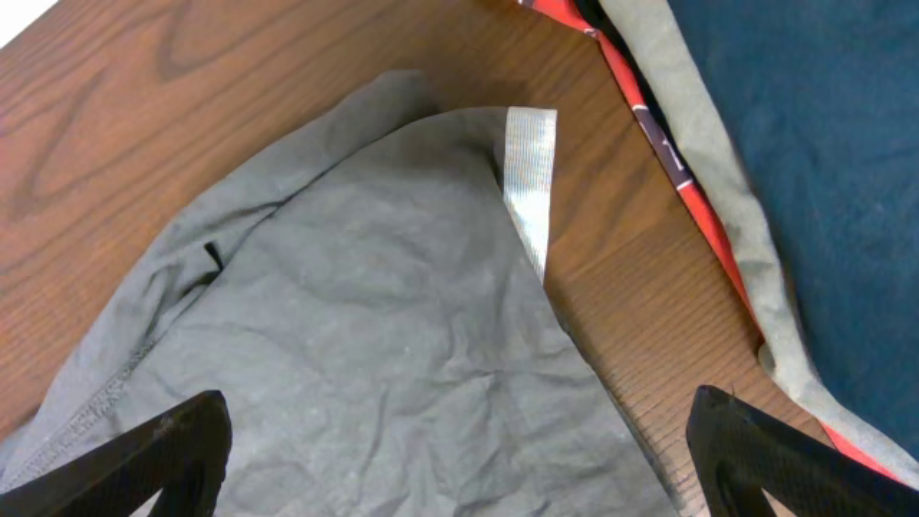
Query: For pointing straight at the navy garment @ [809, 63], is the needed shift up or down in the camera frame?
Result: It's up.
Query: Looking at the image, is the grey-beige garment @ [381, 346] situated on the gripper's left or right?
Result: left
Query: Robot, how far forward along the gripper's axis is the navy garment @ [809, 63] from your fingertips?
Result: 13.5 centimeters from the fingertips.
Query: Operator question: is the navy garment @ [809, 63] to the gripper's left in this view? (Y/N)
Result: N
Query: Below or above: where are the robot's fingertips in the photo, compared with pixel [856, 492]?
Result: The robot's fingertips appear above pixel [856, 492] in the photo.
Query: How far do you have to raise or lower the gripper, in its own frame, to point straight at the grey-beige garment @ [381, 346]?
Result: The gripper should go 8.4 centimeters down.
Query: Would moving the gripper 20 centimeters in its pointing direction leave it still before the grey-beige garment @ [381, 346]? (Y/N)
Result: N
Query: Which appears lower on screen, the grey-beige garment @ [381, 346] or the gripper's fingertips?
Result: The gripper's fingertips are lower in the image.
